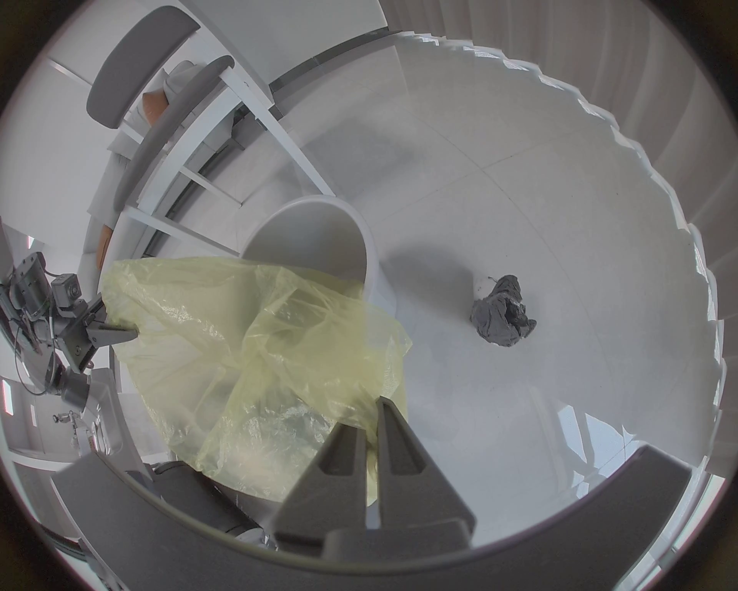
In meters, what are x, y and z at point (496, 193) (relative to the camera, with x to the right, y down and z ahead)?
(0.309, -0.246, 0.395)

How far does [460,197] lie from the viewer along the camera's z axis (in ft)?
1.39

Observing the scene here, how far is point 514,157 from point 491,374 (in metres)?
0.55

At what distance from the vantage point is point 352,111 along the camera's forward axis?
0.65 meters

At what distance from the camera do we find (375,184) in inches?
20.24

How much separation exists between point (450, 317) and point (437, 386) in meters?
0.14

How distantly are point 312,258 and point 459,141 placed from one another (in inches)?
21.04

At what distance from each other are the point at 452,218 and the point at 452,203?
0.04 metres

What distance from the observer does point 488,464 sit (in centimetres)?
29.0

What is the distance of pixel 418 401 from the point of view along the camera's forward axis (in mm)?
369

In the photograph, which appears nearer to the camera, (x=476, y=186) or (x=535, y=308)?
(x=535, y=308)

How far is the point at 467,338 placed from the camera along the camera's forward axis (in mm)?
365

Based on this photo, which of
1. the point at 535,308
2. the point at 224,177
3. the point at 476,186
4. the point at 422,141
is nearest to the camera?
the point at 535,308

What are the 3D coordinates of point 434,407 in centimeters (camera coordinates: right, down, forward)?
(13.2, 22.3, 35.5)

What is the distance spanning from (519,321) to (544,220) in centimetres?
31.7

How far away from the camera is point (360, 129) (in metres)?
0.60

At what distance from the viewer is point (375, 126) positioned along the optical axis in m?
0.58

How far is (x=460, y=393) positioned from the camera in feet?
1.13

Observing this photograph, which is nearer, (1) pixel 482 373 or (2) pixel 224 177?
(1) pixel 482 373

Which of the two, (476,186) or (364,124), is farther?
(364,124)

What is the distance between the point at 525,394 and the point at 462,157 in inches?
23.10

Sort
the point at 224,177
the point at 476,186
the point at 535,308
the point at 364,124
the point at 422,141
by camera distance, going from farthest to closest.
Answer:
the point at 224,177, the point at 364,124, the point at 422,141, the point at 476,186, the point at 535,308

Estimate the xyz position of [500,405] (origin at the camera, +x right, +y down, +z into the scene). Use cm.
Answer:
(25.6, 21.2, 31.3)
